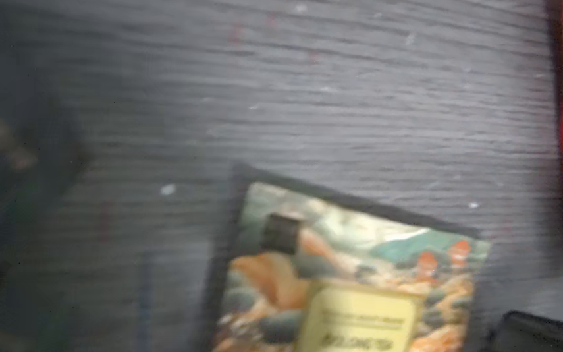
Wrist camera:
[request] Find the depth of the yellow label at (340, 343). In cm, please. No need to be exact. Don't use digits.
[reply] Twelve centimetres.
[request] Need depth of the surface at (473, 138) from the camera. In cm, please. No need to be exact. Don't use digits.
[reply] Thirteen centimetres.
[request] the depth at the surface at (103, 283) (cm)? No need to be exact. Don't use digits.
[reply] Nine centimetres.
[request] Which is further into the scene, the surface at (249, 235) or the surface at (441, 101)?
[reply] The surface at (441, 101).
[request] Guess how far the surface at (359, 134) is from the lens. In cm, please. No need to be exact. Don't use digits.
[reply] Eleven centimetres.
